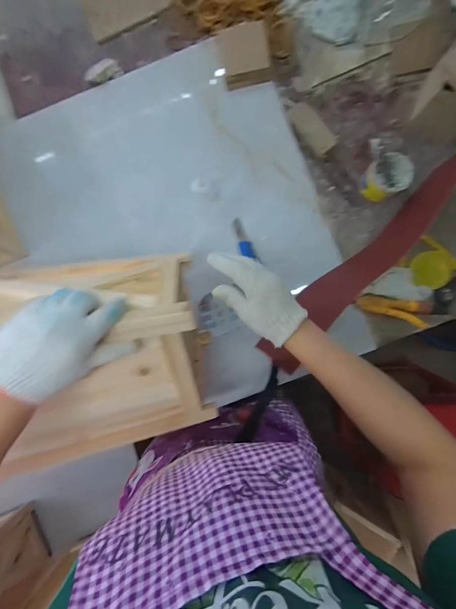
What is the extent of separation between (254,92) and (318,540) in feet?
2.396

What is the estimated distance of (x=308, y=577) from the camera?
0.646 ft

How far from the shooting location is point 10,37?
0.627 metres

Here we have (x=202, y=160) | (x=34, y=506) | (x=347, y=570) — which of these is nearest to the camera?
(x=347, y=570)

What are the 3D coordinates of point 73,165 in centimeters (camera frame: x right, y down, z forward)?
(-33.5, -30.2, 61.1)

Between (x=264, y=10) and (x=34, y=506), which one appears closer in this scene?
(x=264, y=10)

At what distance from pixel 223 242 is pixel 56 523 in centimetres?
99.1

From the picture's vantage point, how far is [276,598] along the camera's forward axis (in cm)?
17.9

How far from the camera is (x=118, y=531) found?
247 mm

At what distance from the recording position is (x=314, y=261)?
0.589 meters

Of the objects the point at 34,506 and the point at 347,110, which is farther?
the point at 34,506

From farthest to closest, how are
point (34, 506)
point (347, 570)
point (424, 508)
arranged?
point (34, 506), point (424, 508), point (347, 570)

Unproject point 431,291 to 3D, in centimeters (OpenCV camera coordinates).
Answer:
(41.4, -2.6, 57.2)

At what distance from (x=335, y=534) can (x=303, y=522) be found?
0.083 ft

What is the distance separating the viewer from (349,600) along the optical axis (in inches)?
7.06

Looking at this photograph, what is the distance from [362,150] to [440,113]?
14.4 centimetres

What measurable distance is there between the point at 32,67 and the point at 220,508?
91.3cm

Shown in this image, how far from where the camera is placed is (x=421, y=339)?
113.0 centimetres

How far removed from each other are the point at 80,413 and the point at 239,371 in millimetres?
305

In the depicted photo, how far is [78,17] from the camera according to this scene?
62.9 centimetres

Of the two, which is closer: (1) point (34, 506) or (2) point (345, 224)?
(2) point (345, 224)

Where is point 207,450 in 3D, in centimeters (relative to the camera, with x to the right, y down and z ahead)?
(-2.5, 17.8, 34.2)

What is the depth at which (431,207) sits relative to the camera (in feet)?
1.686
